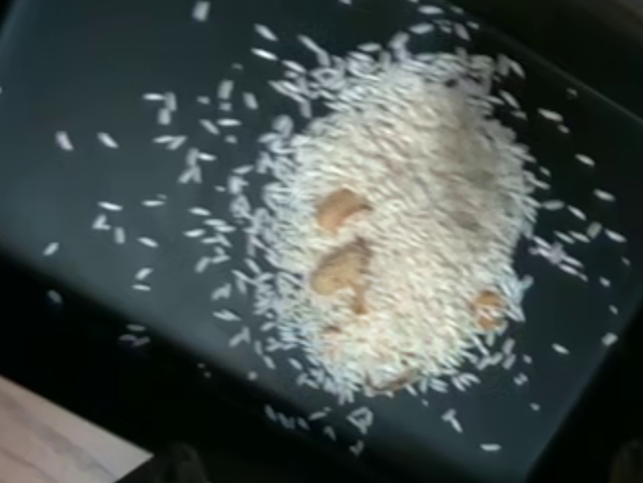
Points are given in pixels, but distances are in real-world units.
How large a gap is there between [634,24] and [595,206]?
0.210 feet

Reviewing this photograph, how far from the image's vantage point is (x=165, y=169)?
9.36 inches

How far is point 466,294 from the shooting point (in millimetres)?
225

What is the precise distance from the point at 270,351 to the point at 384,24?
0.125 meters

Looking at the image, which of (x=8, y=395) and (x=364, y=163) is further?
(x=8, y=395)

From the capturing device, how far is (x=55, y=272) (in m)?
0.250

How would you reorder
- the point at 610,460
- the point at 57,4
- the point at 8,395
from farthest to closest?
the point at 8,395, the point at 57,4, the point at 610,460

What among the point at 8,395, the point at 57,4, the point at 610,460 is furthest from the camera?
the point at 8,395

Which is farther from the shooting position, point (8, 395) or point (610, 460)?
point (8, 395)

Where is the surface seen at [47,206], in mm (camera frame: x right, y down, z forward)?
(-99, -13, 246)

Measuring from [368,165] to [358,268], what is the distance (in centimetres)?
3.7

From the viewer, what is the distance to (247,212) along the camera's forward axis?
236mm

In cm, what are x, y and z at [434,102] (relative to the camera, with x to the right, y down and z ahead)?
(4.0, -4.8, 22.0)

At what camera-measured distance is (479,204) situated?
220mm

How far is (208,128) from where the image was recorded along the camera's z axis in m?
0.233

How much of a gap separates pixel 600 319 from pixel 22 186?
219 mm

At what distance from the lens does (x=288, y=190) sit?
23.2cm

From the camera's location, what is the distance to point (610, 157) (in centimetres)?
21.7

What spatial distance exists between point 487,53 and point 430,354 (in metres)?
0.110

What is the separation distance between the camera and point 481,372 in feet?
0.772

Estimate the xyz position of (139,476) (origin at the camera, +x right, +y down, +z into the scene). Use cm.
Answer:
(-2.3, 3.0, 8.4)

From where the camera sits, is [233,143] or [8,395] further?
[8,395]

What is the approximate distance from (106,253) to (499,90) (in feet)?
0.507
